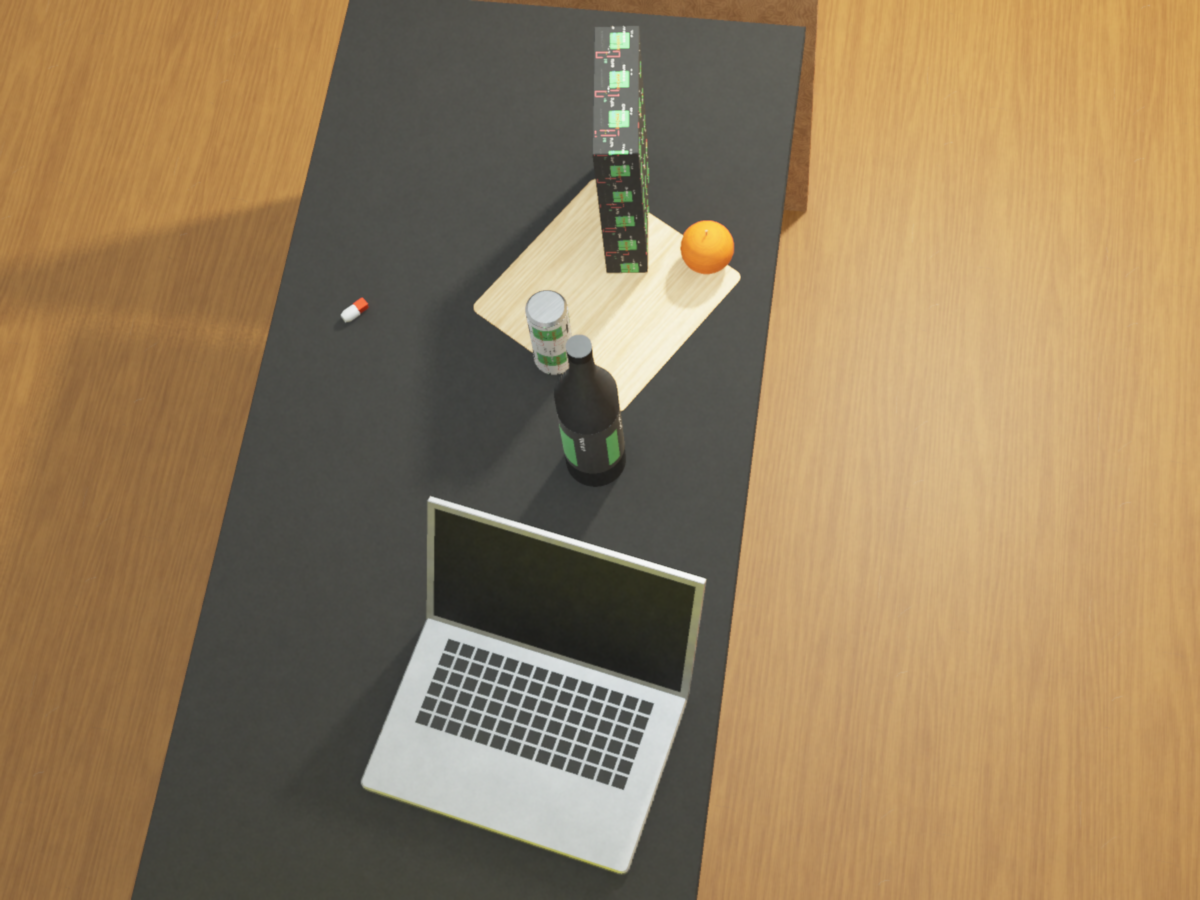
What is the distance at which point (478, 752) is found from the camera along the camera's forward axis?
240.0 centimetres

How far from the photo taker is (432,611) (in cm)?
246.6

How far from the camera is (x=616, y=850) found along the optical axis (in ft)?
7.677

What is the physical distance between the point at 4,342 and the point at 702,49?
1334mm

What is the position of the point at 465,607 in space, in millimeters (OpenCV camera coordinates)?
(-161, 188, 2439)

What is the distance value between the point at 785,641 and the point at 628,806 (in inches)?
31.01

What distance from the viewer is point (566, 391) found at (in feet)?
7.769

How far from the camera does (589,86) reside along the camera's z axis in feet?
9.229

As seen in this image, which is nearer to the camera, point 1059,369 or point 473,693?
point 473,693

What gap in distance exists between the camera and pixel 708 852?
2.967 m

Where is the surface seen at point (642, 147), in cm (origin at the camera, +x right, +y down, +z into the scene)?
(5.3, -37.8, 255.1)

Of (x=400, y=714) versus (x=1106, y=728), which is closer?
(x=400, y=714)

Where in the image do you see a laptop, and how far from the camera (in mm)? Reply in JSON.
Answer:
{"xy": [540, 687], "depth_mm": 2429}

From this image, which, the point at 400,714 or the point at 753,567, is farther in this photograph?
the point at 753,567

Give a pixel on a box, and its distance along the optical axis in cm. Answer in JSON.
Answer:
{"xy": [620, 148], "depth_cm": 242.9}

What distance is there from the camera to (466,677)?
2.440m

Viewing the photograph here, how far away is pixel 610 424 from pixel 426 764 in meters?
0.455

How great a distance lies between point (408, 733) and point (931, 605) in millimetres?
1013

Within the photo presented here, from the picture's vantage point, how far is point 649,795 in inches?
93.12
